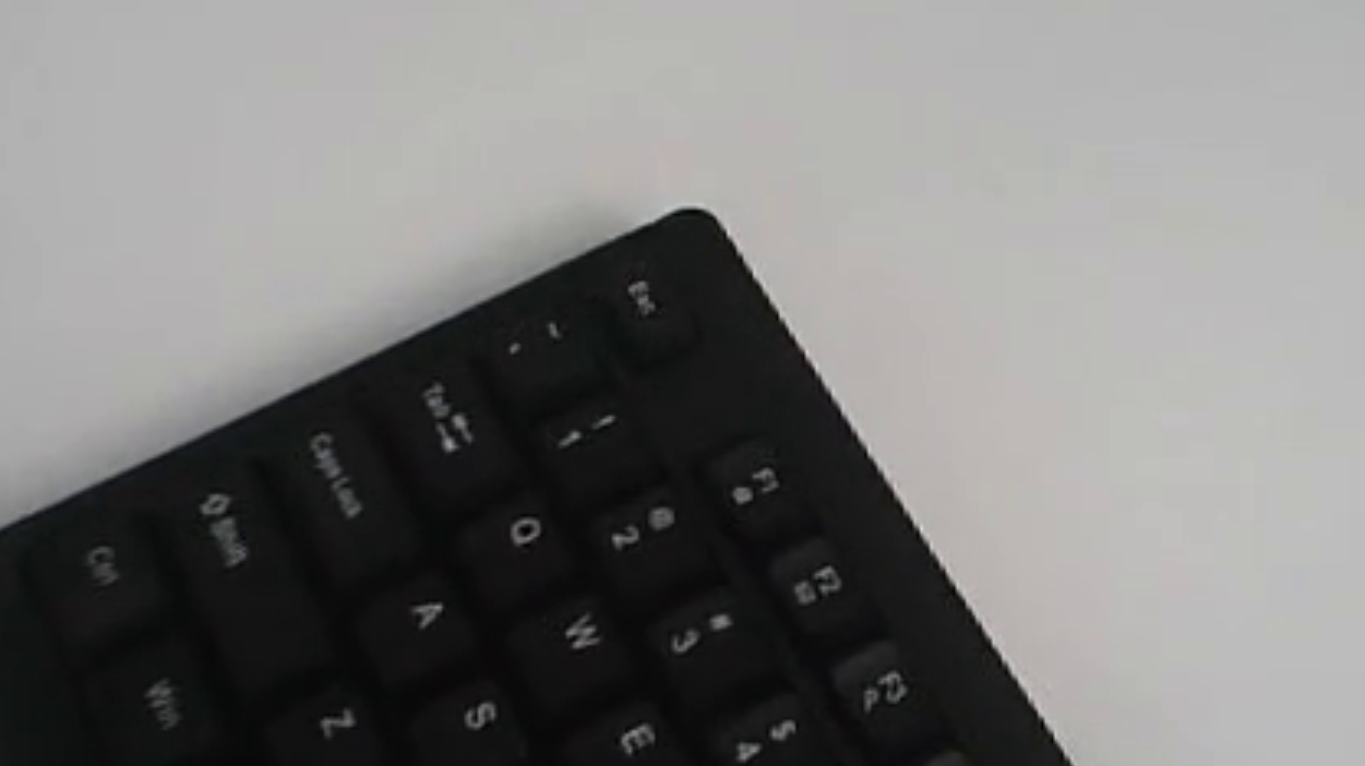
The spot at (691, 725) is 2.0 cm above the tabletop.
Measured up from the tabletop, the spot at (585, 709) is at 1.9 cm.
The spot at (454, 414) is 2.0 cm above the tabletop.
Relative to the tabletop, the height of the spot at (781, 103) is 0.0 cm.
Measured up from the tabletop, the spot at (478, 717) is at 2.0 cm.
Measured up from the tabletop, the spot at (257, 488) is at 1.8 cm.
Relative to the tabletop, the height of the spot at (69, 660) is 1.5 cm.
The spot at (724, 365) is 1.9 cm above the tabletop.
